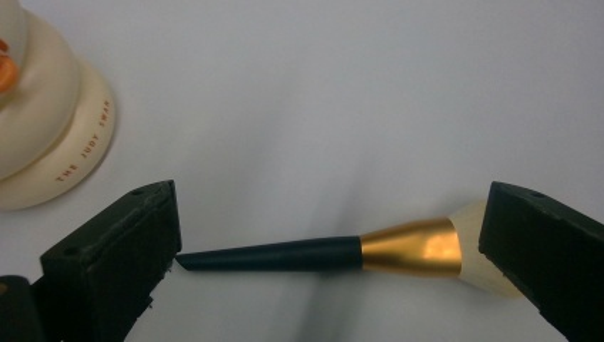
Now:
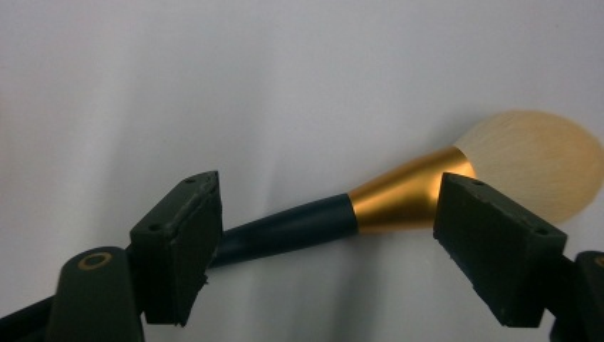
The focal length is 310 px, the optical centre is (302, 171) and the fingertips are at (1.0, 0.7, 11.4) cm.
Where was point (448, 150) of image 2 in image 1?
[442, 219]
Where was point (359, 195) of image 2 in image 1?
[368, 239]
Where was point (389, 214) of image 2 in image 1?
[389, 259]
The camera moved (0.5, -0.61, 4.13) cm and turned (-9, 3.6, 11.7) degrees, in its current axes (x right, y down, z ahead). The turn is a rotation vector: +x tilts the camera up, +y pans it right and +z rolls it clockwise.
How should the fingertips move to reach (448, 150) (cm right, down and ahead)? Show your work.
Match in image 1: (442, 219)
Lens distortion: small
With the camera's turn undone = (442, 219) rotated by (9, -3.6, -11.7) degrees = (420, 143)
Shift in x = 420 - 448 = -28 px
Pixels from centre = 420 - 302 = 118 px
Depth = (focal length * move right - pixels from centre * move ahead) / shift = (310 * 0.5 - 118 * 4.13) / (-28) = (155 - 487.34) / (-28) = -332.34 / (-28) = 11.9 cm
Right of the camera = (x - centre x) * depth / focal length = (448 - 302) * 11.9 / 310 = 5.6 cm
Down from the camera = (y - centre y) * depth / focal length = (150 - 171) * 11.9 / 310 = -0.8 cm
Offset = (right, down, depth) - fingertips = (5.6, -0.8, 11.9) - (1.0, 0.7, 11.4) = (4.6, -1.5, 0.5) cm
Is that point where the fingertips would close? maybe
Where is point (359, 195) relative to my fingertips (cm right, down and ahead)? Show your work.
Match in image 1: (368, 239)
Lens distortion: small
With the camera's turn undone = (368, 239) rotated by (9, -3.6, -11.7) degrees = (354, 177)
Shift in y = 177 - 195 = -18 px
Pixels from centre = 177 - 171 = 6 px
Depth = (focal length * move down - pixels from centre * move ahead) / shift = (310 * (-0.61) - 6 * 4.13) / (-18) = (-189.1 - 24.78) / (-18) = -213.88 / (-18) = 11.9 cm
Right of the camera = (x - centre x) * depth / focal length = (359 - 302) * 11.9 / 310 = 2.2 cm
Down from the camera = (y - centre y) * depth / focal length = (195 - 171) * 11.9 / 310 = 0.9 cm
Offset = (right, down, depth) - fingertips = (2.2, 0.9, 11.9) - (1.0, 0.7, 11.4) = (1.2, 0.2, 0.5) cm
Is that point where the fingertips would close? yes
